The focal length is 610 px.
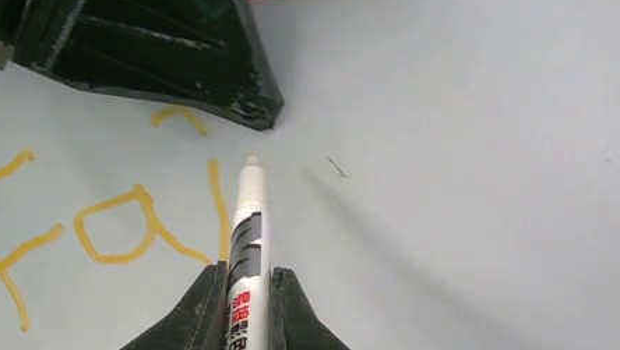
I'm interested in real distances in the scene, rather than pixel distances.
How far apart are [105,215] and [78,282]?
3.3cm

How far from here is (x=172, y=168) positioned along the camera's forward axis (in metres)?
0.217

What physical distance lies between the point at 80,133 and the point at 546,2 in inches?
6.46

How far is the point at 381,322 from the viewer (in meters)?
0.253

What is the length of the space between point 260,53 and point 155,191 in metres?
0.068

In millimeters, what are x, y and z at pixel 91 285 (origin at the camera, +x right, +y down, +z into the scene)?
(-87, 44, 233)

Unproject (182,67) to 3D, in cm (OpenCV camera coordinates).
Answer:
(-3.9, -3.3, 18.5)

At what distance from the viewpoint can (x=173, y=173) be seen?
0.714ft

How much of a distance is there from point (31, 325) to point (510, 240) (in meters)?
0.197

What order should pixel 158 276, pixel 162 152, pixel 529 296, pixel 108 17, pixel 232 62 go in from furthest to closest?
1. pixel 529 296
2. pixel 158 276
3. pixel 162 152
4. pixel 232 62
5. pixel 108 17

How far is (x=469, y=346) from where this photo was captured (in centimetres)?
26.2

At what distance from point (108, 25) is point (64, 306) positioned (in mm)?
126

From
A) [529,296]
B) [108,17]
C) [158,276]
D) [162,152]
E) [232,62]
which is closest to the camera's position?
[108,17]

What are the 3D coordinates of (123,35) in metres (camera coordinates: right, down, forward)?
(-0.053, -0.039, 0.169)

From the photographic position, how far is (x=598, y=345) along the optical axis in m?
0.268

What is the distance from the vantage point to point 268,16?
20.1 cm

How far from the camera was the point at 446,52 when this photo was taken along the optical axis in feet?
0.696

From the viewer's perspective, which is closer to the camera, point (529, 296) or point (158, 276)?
point (158, 276)

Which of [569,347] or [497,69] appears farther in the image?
[569,347]

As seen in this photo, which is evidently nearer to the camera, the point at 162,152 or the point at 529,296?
the point at 162,152

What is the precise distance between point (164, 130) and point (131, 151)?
0.046 ft

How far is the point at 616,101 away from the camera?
22.5 cm

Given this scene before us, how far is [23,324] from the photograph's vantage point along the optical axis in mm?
238
